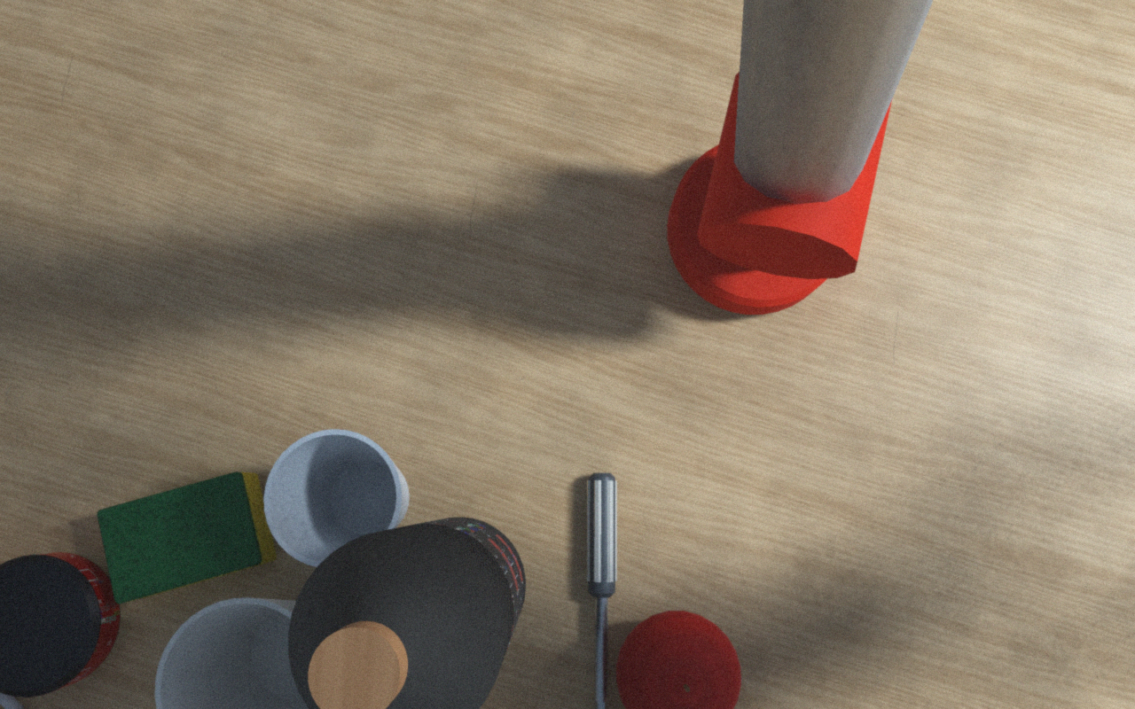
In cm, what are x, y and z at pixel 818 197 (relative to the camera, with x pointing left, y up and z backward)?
(-12.6, 7.9, -47.5)

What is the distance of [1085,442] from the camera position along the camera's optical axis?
63.3 centimetres

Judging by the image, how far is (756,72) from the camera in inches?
14.81

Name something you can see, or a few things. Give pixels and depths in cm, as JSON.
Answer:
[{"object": "can", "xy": [53, 622], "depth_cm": 57.9}, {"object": "cup", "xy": [230, 658], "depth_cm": 58.0}]

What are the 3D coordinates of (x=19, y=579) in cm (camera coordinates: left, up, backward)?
(33.5, -13.8, -58.3)

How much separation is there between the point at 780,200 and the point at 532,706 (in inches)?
13.87

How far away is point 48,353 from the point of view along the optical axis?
0.639 m

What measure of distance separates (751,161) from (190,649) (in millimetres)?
399

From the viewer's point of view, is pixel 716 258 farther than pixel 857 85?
Yes

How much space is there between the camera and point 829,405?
636 millimetres

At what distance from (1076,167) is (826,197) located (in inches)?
11.59

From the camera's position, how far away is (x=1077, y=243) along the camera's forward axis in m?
0.653

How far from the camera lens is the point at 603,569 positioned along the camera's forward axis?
0.602 metres

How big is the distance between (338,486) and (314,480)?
0.116ft

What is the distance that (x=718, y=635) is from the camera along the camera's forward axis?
0.565 m

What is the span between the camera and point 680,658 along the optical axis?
547 mm

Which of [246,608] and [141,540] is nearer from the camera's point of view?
[246,608]
